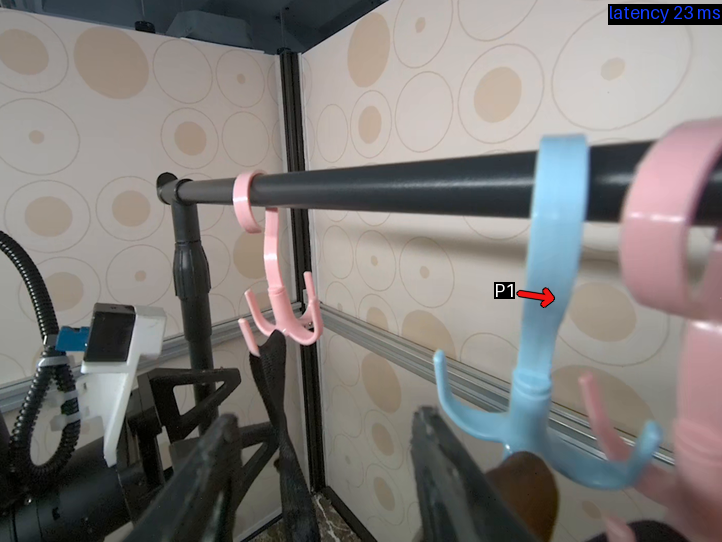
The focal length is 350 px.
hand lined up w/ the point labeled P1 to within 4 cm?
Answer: no
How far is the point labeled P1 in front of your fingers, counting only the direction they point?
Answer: In the pointing direction, the distance still to close between the jaws and the point labeled P1 is 0.9 cm.
